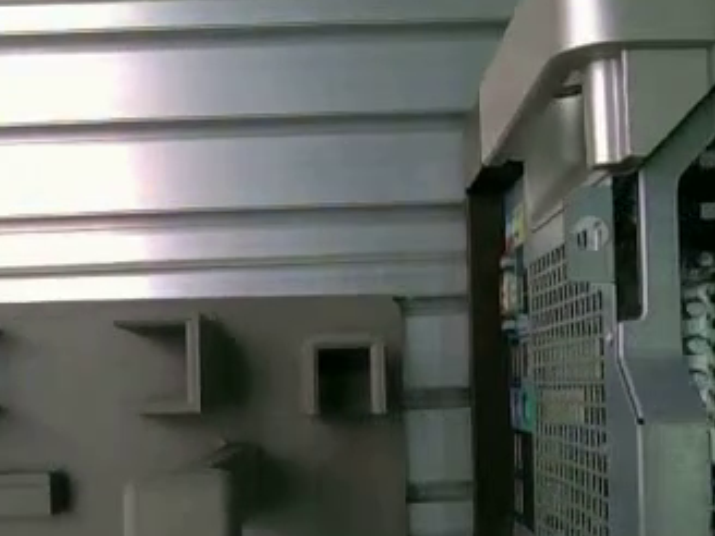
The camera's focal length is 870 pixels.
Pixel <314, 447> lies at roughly 0.355 meters from the camera.
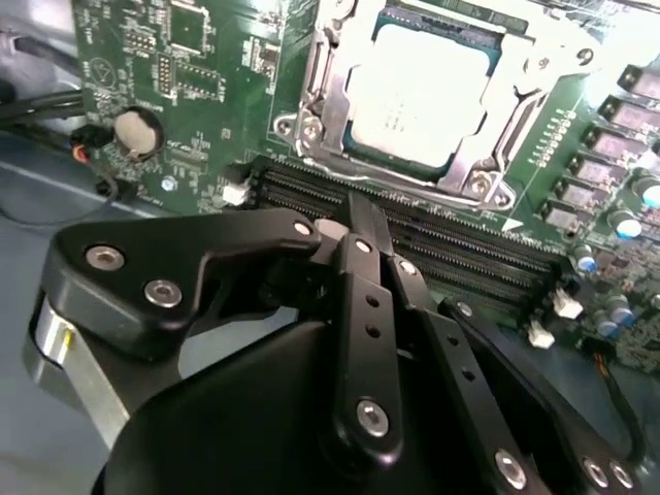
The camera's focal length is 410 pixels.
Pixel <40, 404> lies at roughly 0.127 meters from the camera.
